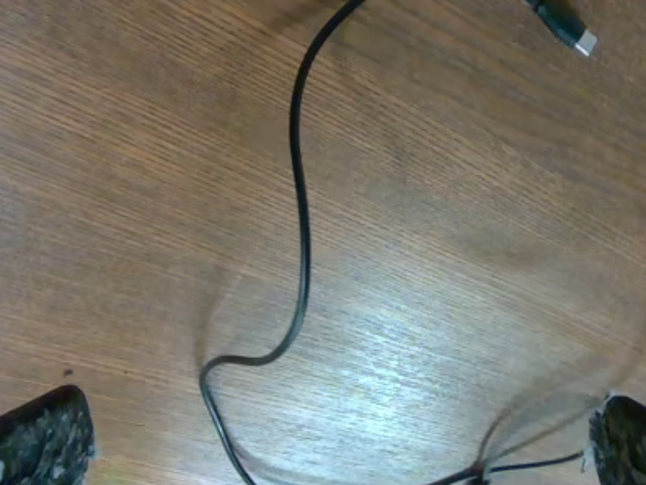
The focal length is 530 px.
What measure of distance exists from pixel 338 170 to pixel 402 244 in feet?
0.154

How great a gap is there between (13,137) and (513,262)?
21.6cm

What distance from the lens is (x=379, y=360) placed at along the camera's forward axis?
0.881ft

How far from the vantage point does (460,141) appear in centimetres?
21.9

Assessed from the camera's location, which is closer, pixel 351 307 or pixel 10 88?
pixel 10 88

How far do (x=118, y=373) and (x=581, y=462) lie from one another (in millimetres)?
292

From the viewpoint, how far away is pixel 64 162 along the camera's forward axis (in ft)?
0.652

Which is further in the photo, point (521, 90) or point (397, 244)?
point (397, 244)

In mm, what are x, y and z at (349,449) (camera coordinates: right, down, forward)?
(15, 115, 295)

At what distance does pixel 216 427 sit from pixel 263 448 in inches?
1.21

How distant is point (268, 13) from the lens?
185 mm

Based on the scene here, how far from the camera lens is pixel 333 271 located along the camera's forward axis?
239 mm

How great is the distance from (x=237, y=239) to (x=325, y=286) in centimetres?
4.6

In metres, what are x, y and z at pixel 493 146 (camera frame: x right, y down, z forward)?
(0.073, -0.041, 0.223)

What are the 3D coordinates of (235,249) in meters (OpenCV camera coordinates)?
(-0.036, 0.003, 0.226)

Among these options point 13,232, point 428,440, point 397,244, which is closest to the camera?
point 13,232

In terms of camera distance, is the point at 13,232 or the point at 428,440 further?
the point at 428,440

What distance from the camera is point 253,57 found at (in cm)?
19.2

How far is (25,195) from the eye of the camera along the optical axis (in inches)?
7.95

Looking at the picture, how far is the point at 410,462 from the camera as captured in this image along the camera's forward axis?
30.9 cm

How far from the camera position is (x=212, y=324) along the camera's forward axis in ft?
0.794

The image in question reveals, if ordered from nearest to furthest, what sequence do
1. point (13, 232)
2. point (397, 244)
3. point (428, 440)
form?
point (13, 232) < point (397, 244) < point (428, 440)

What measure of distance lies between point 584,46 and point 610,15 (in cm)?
1.6
